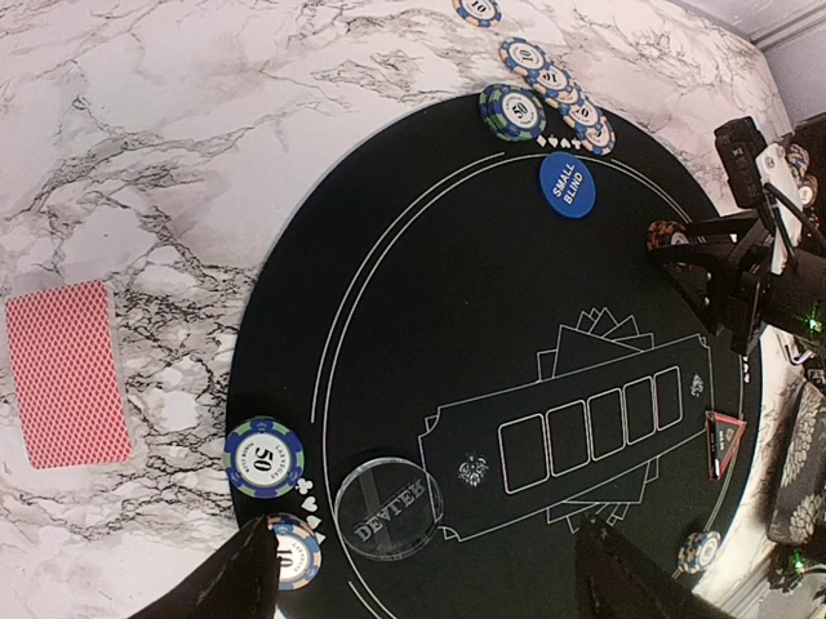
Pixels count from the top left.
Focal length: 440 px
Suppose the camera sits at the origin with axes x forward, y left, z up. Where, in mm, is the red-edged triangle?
(326, -280, -104)
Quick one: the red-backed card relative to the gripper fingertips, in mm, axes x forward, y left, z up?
(71, 174, 10)
